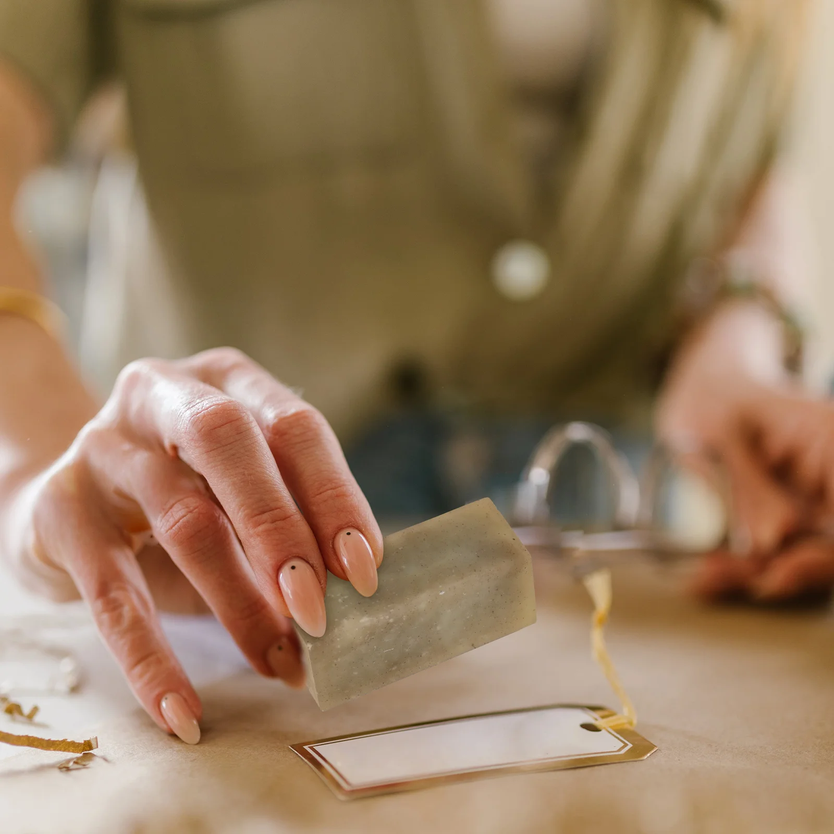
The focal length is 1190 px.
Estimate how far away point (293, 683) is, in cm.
29.1
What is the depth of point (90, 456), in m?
0.275
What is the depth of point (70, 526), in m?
0.274
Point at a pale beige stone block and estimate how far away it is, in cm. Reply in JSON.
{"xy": [423, 604], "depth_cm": 24.9}
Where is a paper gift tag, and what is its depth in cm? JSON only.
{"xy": [471, 750], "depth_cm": 25.1}
